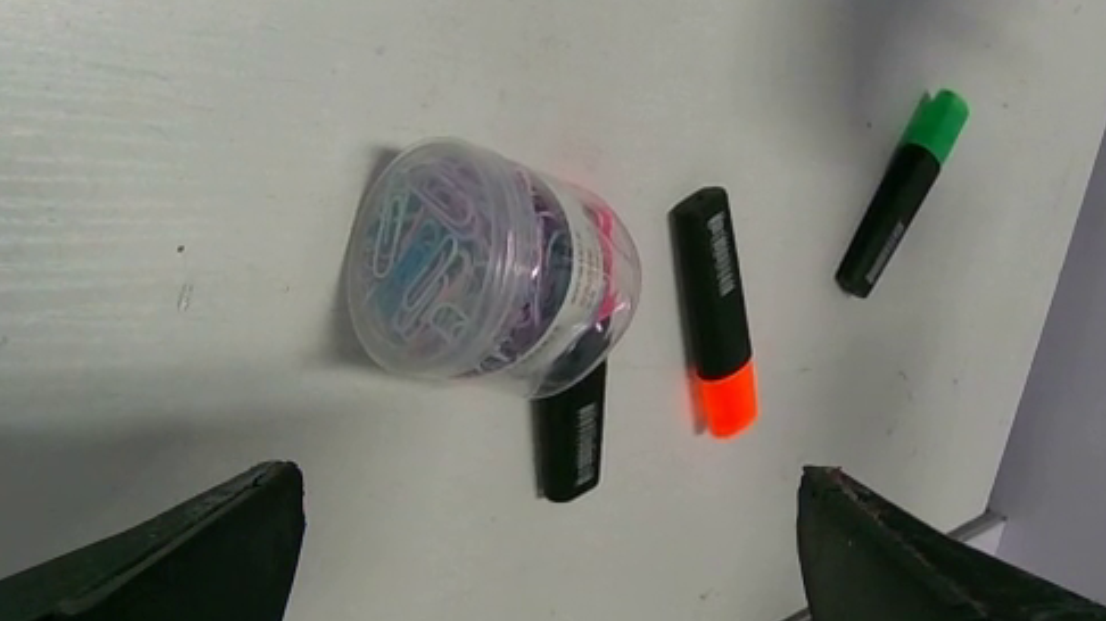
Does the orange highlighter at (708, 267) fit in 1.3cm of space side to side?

no

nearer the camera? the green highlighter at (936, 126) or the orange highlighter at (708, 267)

the orange highlighter

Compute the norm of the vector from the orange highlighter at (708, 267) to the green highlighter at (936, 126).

17.0cm

